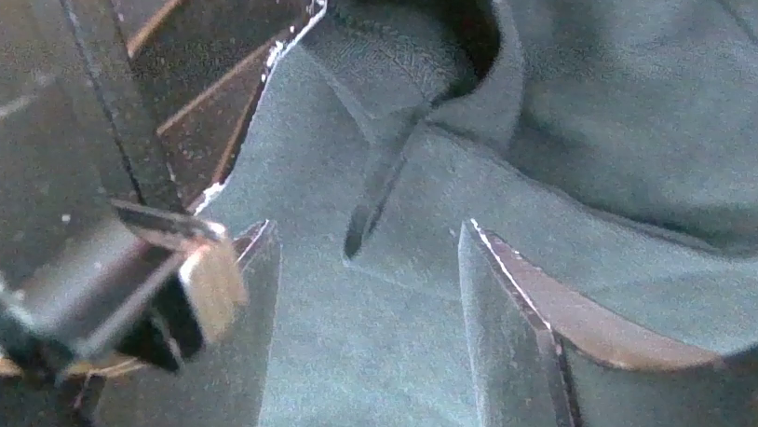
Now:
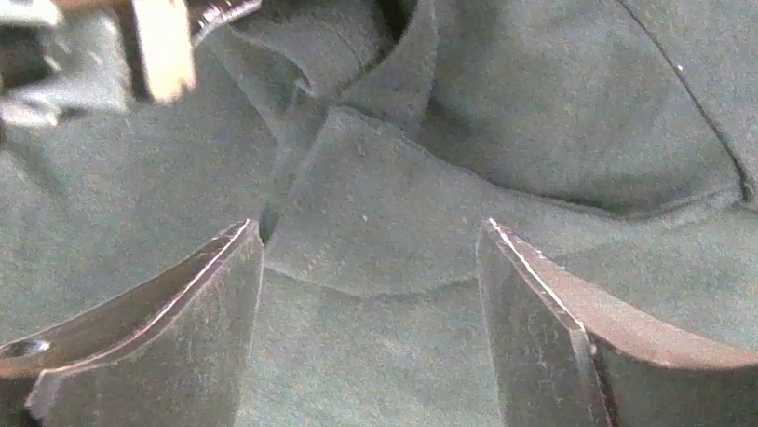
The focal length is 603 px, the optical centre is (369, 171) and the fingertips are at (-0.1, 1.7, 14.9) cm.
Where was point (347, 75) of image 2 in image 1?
[435, 94]
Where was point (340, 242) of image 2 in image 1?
[426, 254]
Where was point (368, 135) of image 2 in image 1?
[455, 154]
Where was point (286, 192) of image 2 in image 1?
[373, 204]
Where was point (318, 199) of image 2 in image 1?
[406, 212]
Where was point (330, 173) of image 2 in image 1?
[417, 188]
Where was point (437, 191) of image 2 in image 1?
[525, 211]
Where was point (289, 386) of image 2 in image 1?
[377, 368]
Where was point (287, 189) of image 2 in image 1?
[374, 201]
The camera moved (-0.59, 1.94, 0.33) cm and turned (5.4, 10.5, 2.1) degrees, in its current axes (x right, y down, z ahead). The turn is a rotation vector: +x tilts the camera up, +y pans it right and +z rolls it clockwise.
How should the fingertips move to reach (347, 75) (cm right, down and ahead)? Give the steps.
Same point in image 1: (435, 94)
Lens distortion: small
Corrected for the turn = (435, 94) rotated by (-5.4, -10.5, -2.1) degrees = (322, 151)
Shift in y = 151 - 75 = 76 px
Pixels from centre = 151 - 171 = -20 px
Depth = (focal length × move down - pixels from centre × move ahead) / shift = (603 × 1.94 - (-20) × 0.33) / 76 = (1169.82 - (-6.6)) / 76 = 1176.42 / 76 = 15.5 cm
Right of the camera = (x - centre x) × depth / focal length = (347 - 369) × 15.5 / 603 = -0.6 cm
Down from the camera = (y - centre y) × depth / focal length = (75 - 171) × 15.5 / 603 = -2.5 cm
Offset = (right, down, depth) - fingertips = (-0.6, -2.5, 15.5) - (-0.1, 1.7, 14.9) = (-0.5, -4.2, 0.6) cm
If I closed now, would that point be between the fingertips? no
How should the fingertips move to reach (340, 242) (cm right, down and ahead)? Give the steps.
Same point in image 1: (426, 254)
Lens distortion: small
Corrected for the turn = (426, 254) rotated by (-5.4, -10.5, -2.1) degrees = (319, 313)
Shift in y = 313 - 242 = 71 px
Pixels from centre = 313 - 171 = 142 px
Depth = (focal length × move down - pixels from centre × move ahead) / shift = (603 × 1.94 - 142 × 0.33) / 71 = (1169.82 - 46.86) / 71 = 1122.96 / 71 = 15.8 cm
Right of the camera = (x - centre x) × depth / focal length = (340 - 369) × 15.8 / 603 = -0.8 cm
Down from the camera = (y - centre y) × depth / focal length = (242 - 171) × 15.8 / 603 = 1.9 cm
Offset = (right, down, depth) - fingertips = (-0.8, 1.9, 15.8) - (-0.1, 1.7, 14.9) = (-0.7, 0.2, 0.9) cm
If I closed now, would that point be between the fingertips? yes
